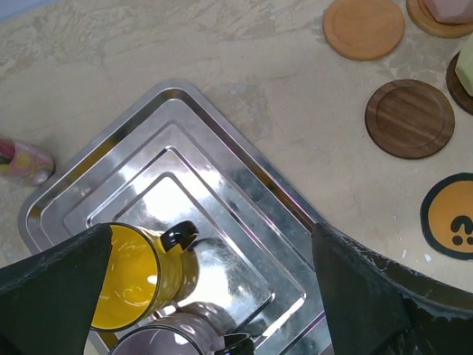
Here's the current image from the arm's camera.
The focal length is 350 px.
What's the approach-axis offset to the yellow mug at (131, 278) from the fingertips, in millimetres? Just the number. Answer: 84
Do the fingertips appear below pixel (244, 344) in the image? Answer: no
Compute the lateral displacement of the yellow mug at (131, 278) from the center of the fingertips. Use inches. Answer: left by 3.7
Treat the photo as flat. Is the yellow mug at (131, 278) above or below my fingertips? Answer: below
